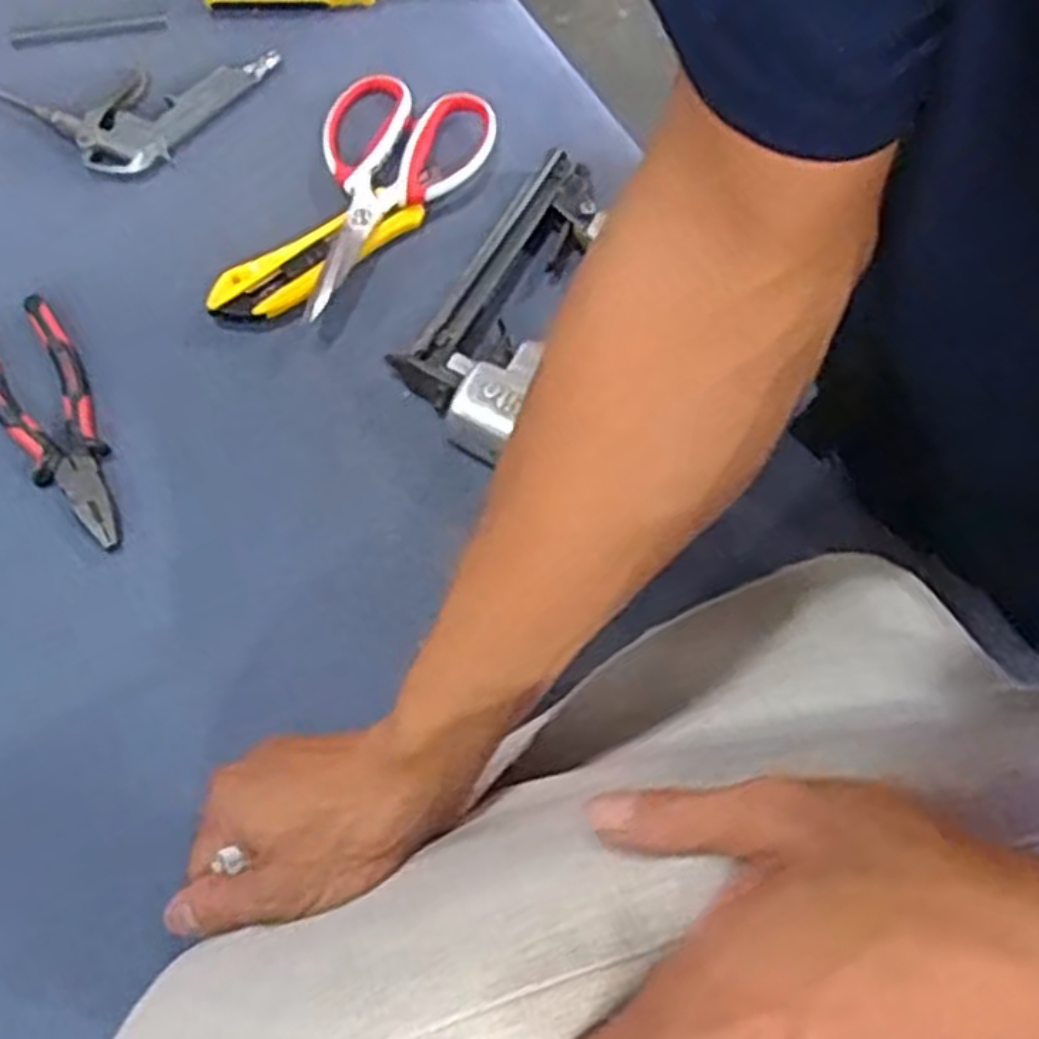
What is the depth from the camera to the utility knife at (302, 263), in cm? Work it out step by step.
Opposite edges: (209, 316), (427, 211)
Actual span across the line of sight ≈ 14.0 cm
Apparent span = √((427 − 209)² + (316 − 211)²) = 242 px
Focal length ≈ 1030 px
Depth = focal length × actual span ÷ apparent span = 1030 × 14.0 ÷ 242 = 59.6 cm
